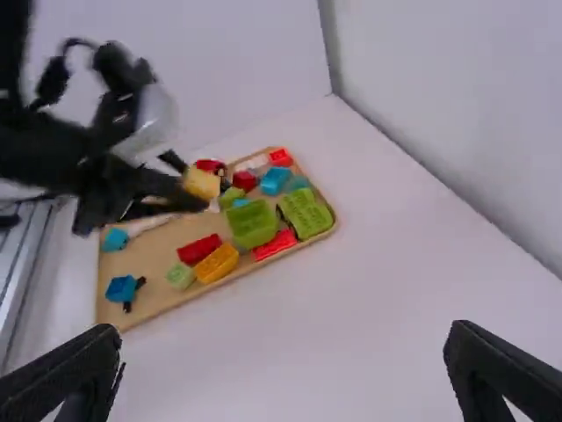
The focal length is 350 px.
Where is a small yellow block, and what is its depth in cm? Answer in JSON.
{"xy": [221, 261], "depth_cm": 48.8}
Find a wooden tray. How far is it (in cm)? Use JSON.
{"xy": [149, 255], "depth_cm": 56.0}
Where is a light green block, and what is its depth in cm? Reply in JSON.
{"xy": [180, 276], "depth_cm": 48.1}
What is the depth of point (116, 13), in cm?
58.6
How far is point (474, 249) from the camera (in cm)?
43.2
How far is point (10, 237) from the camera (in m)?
0.64
